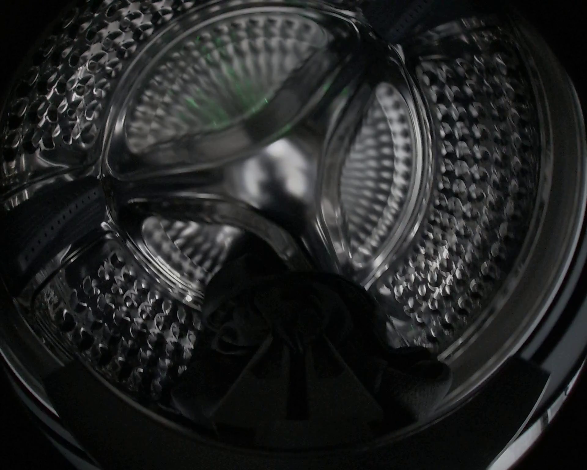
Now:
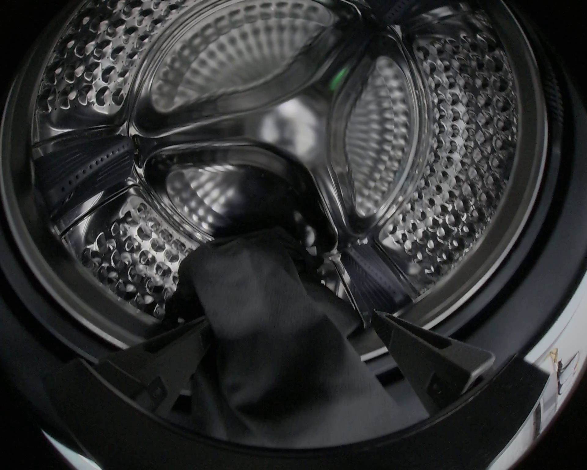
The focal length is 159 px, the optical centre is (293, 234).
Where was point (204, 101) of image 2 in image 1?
[180, 141]
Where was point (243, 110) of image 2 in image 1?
[224, 156]
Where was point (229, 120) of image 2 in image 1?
[208, 168]
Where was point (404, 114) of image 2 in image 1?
[405, 149]
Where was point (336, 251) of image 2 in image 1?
hidden
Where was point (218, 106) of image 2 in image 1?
[195, 148]
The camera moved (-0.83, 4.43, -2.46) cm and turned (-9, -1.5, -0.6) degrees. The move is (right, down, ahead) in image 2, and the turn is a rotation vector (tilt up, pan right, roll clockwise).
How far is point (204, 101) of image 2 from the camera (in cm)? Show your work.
Match in image 1: (180, 141)
Lens distortion: too large to triangulate
Depth by eye ~ 15.0 cm
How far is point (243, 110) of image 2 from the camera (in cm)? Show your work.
Match in image 1: (224, 156)
Lens distortion: too large to triangulate
Depth by eye ~ 15.9 cm
